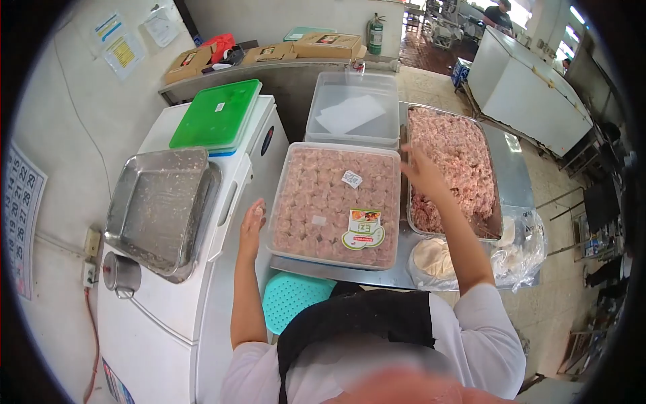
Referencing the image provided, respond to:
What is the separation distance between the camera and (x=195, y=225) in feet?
1.436

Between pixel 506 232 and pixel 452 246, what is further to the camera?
pixel 506 232

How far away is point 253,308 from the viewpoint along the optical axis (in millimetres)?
377

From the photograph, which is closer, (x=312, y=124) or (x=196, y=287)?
(x=196, y=287)

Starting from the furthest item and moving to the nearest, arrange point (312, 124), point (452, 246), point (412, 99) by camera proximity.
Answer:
point (412, 99)
point (312, 124)
point (452, 246)

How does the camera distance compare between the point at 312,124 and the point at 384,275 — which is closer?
the point at 384,275

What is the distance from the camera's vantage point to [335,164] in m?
0.520

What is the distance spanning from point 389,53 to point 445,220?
2247mm

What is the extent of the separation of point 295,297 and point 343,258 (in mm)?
430

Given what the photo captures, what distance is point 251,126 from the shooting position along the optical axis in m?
0.583

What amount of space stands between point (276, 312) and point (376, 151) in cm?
68.9

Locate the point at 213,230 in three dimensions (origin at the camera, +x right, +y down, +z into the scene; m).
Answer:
(-0.278, 0.068, 0.478)

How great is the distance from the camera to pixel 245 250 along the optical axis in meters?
0.414

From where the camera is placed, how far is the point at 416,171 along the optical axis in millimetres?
410

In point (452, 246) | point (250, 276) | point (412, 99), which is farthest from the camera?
point (412, 99)

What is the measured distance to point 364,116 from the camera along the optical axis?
68.3cm

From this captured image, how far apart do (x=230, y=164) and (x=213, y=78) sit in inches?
25.48

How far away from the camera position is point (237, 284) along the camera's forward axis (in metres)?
0.395

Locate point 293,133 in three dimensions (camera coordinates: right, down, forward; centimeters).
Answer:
(-17.3, -43.0, 120.5)

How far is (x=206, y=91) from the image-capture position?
2.094ft

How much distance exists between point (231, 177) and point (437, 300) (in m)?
0.555

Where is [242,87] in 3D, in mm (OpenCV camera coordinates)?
(-286, -417, 616)

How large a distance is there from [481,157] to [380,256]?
1.643ft
